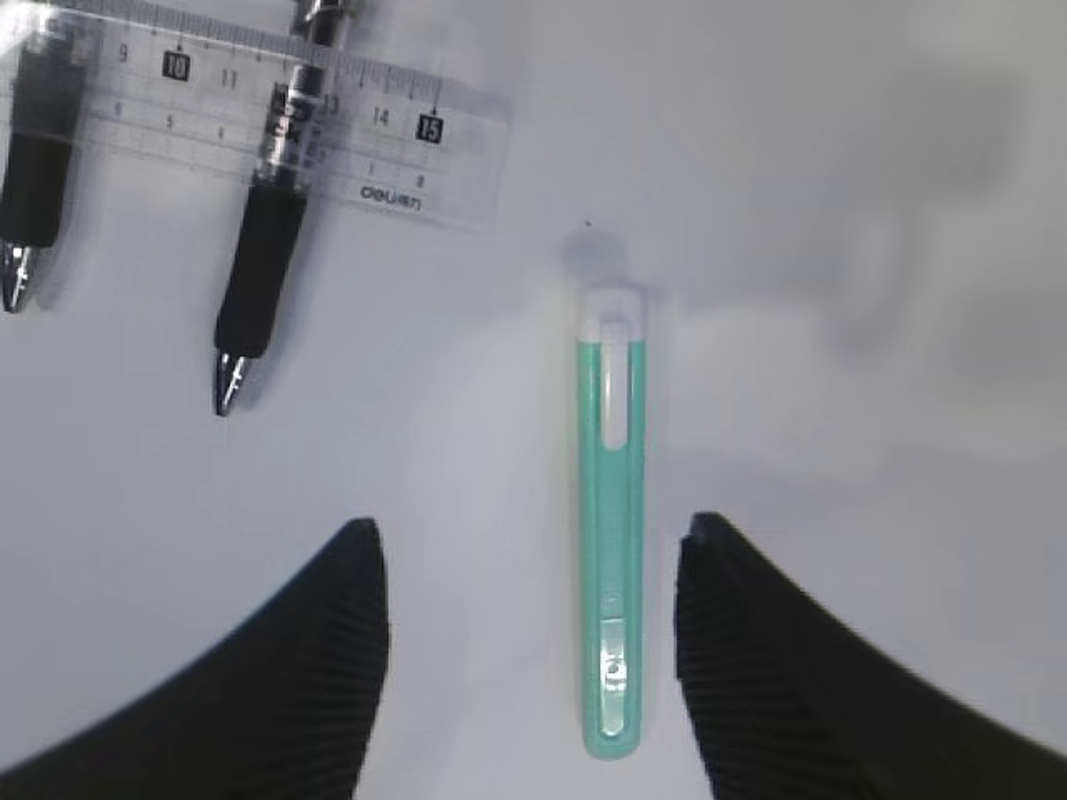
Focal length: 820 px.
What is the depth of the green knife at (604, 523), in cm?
19.5
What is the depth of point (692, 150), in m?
0.182
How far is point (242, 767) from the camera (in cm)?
6.3
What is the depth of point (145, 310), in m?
0.185
